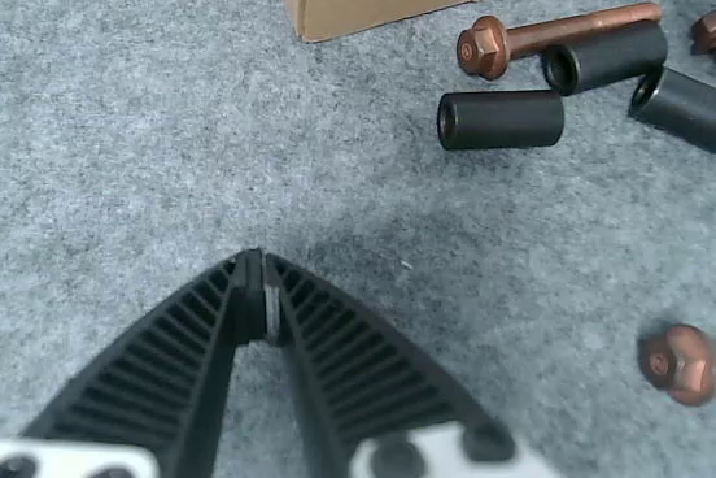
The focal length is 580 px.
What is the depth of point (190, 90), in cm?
19.4
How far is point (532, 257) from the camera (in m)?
0.176
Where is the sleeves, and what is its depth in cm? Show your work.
Pixel: (503, 118)
Edge pixels: (499, 91), (501, 146)
Span in the image = sqrt((501 - 499)^2 + (146 - 91)^2) = 55 px
Real span: about 1.7 cm
Distance = focal length * real span / span in the image = 580 * 1.7 / 55 = 17.9 cm
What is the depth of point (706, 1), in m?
0.218
